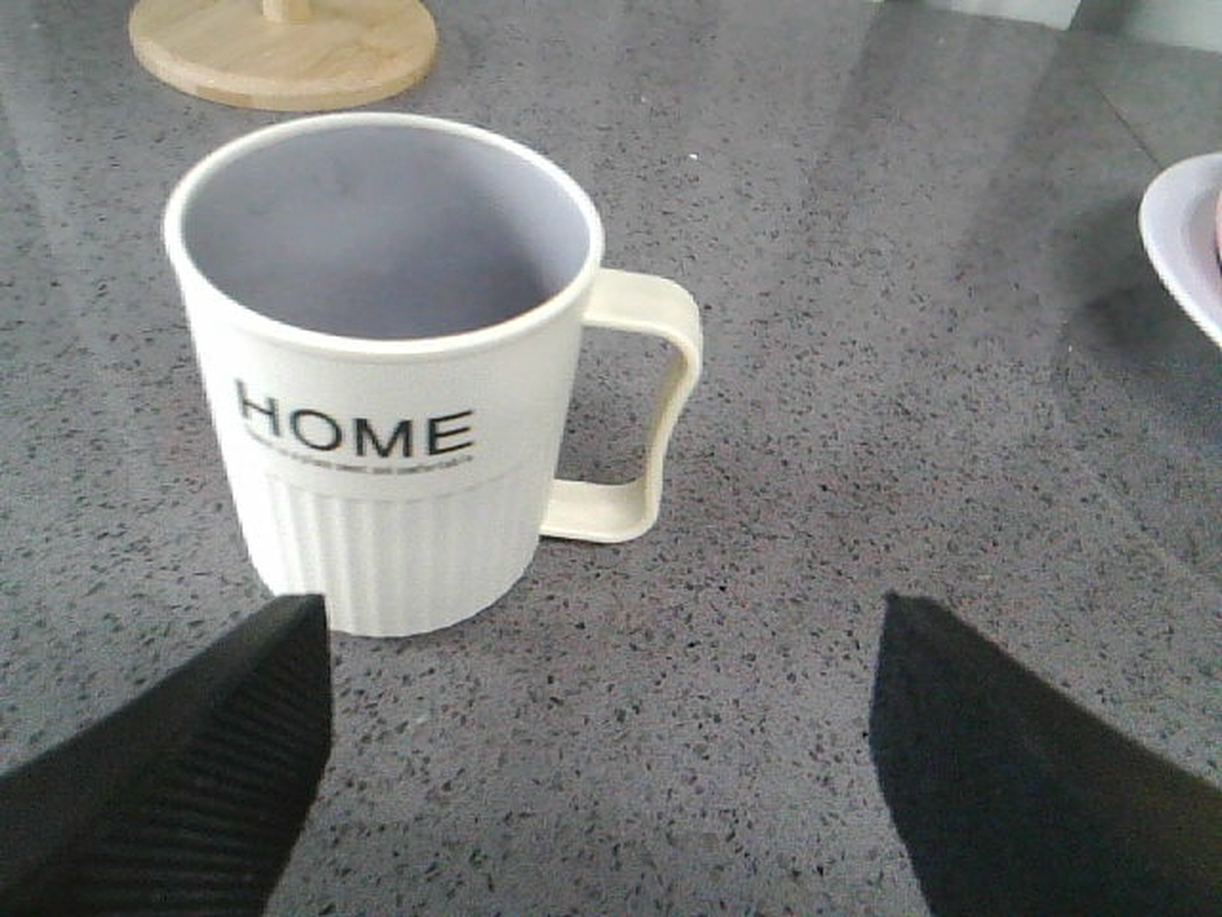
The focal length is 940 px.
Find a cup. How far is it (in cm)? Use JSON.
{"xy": [392, 363], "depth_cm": 16.2}
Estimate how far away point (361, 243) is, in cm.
23.2
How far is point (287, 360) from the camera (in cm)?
16.3
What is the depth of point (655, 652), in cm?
23.9
